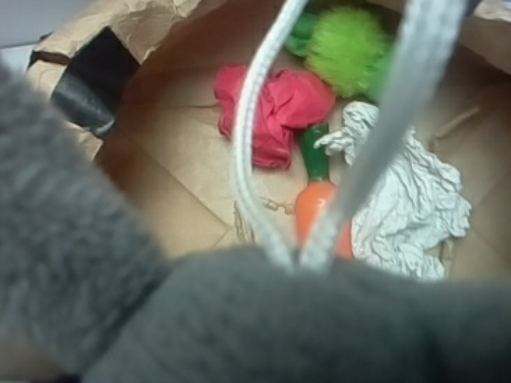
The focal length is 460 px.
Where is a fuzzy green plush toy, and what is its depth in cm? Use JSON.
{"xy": [348, 46], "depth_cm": 23.8}
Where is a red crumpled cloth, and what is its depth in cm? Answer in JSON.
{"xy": [275, 113], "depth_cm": 23.0}
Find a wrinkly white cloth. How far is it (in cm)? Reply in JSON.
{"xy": [406, 199], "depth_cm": 24.2}
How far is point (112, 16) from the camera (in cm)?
18.1
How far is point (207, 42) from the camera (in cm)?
26.3
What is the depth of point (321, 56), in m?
0.244
